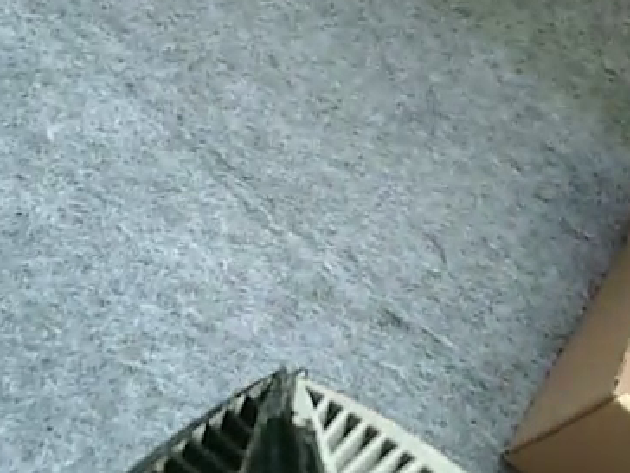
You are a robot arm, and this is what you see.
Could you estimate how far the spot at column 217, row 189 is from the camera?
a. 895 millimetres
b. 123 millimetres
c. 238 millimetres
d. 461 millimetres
c
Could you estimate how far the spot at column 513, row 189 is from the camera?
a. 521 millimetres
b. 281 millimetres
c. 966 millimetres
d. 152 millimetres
b
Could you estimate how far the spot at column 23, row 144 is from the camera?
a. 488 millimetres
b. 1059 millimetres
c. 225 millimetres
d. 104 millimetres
c
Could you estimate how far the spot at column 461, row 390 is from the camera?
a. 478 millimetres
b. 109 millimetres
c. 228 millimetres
c
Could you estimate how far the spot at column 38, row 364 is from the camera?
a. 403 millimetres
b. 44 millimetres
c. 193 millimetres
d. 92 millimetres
c
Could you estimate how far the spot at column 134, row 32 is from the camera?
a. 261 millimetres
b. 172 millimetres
a
